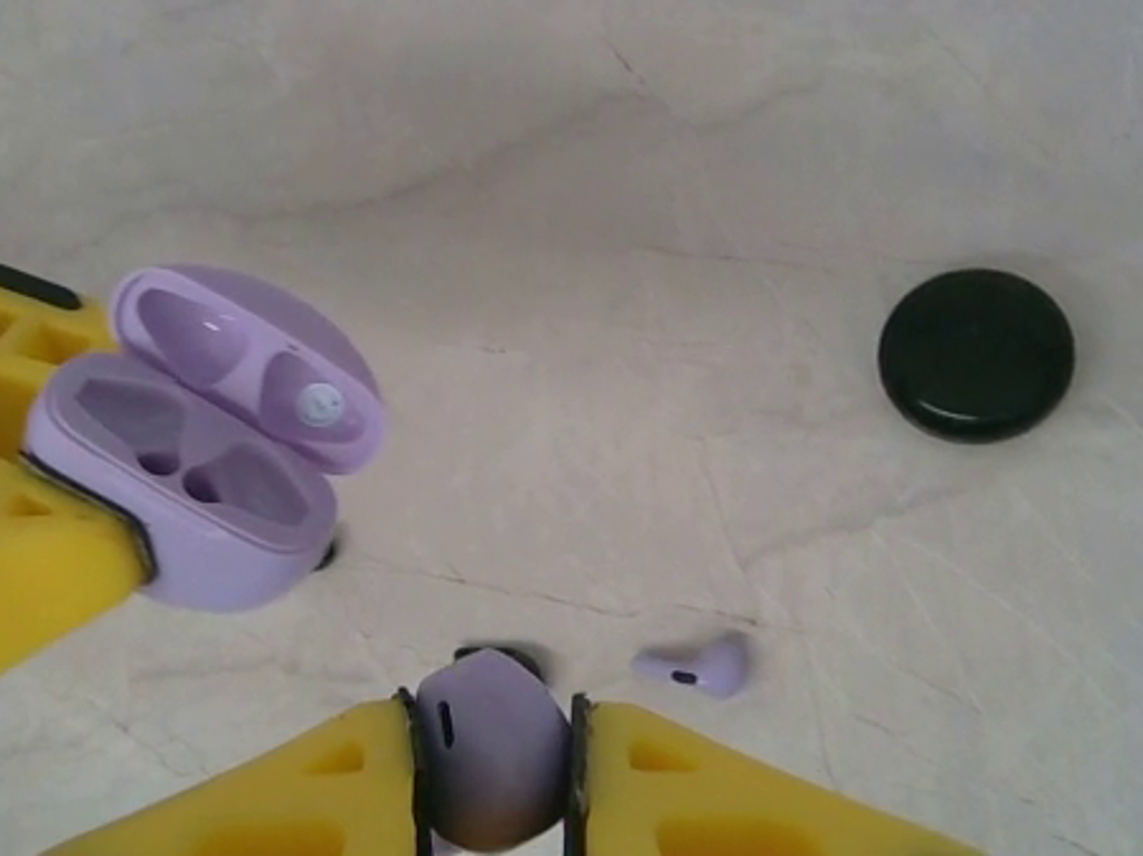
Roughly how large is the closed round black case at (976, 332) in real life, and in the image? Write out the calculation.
Actual span ≈ 4.8 cm
Opposite edges: (976, 270), (976, 443)
Apparent span = 443 - 270 = 173 px
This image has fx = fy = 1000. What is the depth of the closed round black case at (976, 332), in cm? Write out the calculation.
Distance = focal length × actual span / apparent span = 1000 × 4.8 / 173 = 27.7 cm
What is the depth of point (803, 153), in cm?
32.4
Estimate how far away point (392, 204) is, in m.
0.389
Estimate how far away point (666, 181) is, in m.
0.343
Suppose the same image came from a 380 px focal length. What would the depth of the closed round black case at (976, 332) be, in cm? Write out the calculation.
Distance = focal length × actual span / apparent span = 380 × 4.8 / 173 = 10.5 cm
